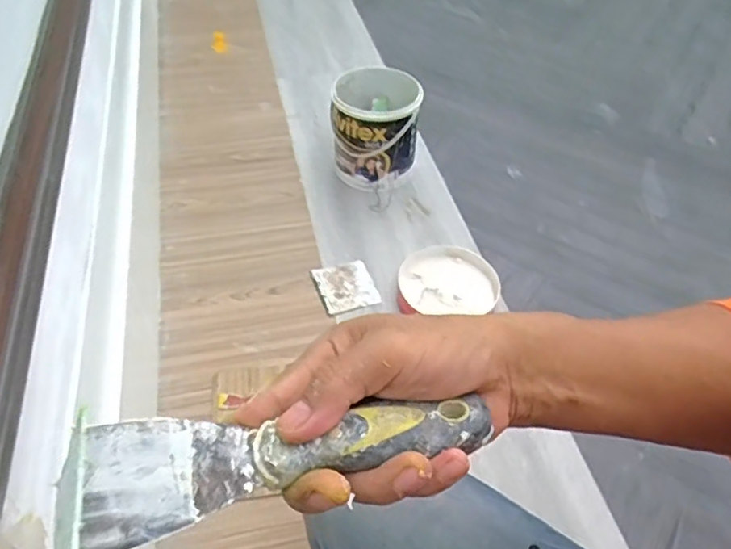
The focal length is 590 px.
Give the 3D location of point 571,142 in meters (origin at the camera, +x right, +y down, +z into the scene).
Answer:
(0.480, -0.307, 1.367)

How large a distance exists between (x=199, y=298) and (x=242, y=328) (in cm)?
10.0

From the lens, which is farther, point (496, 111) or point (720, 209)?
point (496, 111)

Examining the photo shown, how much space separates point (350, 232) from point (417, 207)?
160mm

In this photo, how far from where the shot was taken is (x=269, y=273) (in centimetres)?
107.4

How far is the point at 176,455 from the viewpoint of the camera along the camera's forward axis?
266mm

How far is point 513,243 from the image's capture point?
44.43 inches

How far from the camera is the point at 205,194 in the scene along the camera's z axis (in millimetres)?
1221

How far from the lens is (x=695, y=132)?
4.444ft

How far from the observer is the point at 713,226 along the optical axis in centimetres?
114.7

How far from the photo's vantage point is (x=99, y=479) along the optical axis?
26.1cm

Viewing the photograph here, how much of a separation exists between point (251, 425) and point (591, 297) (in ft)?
2.876

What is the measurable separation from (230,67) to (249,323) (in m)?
0.868

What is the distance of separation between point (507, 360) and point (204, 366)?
28.85 inches

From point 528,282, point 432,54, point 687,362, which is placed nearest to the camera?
point 687,362

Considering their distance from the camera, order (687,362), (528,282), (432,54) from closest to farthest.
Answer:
(687,362) → (528,282) → (432,54)

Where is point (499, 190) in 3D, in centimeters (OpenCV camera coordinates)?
(27.8, -17.4, 122.1)

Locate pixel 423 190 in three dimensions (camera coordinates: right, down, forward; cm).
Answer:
(12.2, -17.8, 123.8)

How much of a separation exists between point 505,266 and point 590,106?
607 mm

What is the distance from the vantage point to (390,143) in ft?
3.746

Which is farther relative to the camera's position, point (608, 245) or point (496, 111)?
point (496, 111)

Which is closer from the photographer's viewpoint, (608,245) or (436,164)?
(608,245)

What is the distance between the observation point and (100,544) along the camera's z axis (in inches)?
9.57
